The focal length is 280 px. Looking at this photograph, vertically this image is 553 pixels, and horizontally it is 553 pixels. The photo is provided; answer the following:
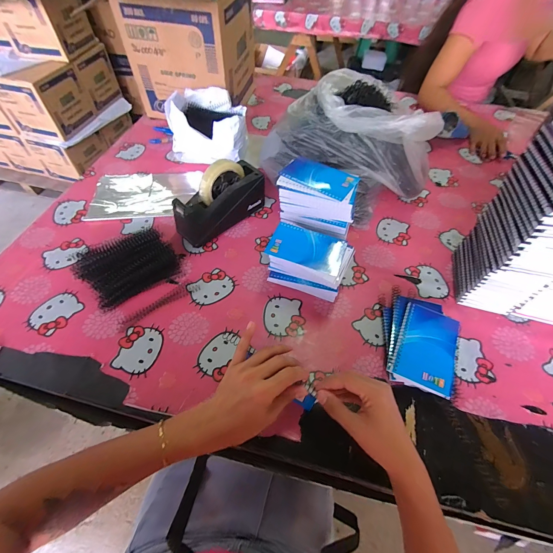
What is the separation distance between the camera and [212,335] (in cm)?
50.0

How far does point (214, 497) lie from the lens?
53.6cm

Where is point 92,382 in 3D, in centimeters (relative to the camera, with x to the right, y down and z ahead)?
(-29.1, 16.9, 45.0)

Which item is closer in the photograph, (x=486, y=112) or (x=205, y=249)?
(x=205, y=249)

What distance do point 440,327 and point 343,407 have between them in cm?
24.0

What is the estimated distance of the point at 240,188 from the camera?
60.0cm

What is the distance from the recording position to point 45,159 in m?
1.877

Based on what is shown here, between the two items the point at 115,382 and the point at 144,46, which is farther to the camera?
the point at 144,46

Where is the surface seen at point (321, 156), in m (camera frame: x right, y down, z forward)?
(0.093, -0.250, 0.588)

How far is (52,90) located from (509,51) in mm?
2184

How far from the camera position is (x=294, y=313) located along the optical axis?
0.530 metres

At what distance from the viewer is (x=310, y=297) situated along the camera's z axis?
0.549 m

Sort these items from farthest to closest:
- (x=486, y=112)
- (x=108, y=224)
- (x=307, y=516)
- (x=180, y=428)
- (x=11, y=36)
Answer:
(x=11, y=36)
(x=486, y=112)
(x=108, y=224)
(x=307, y=516)
(x=180, y=428)

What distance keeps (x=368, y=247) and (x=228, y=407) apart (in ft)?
1.470

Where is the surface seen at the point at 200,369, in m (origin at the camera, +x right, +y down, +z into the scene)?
(-0.126, 0.153, 0.467)

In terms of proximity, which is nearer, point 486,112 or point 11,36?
point 486,112

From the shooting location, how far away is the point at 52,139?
1801 millimetres

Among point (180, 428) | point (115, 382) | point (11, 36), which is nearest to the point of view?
point (180, 428)

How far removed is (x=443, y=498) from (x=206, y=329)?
42.6 cm

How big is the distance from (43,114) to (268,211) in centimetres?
183.5

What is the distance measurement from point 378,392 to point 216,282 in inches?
13.93

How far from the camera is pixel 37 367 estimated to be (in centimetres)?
46.3

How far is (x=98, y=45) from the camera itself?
187.3 centimetres
